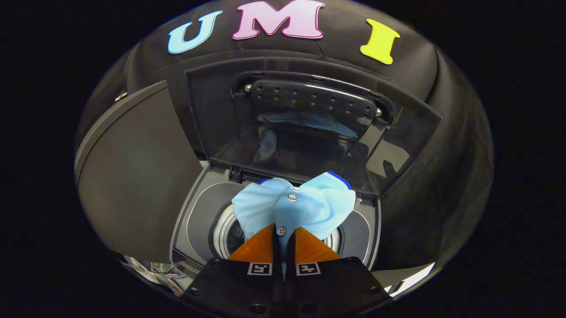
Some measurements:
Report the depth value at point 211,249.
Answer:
22.7 cm
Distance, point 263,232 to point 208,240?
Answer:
21.7 cm
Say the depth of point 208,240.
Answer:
23.7 cm
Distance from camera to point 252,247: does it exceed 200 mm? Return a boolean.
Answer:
False
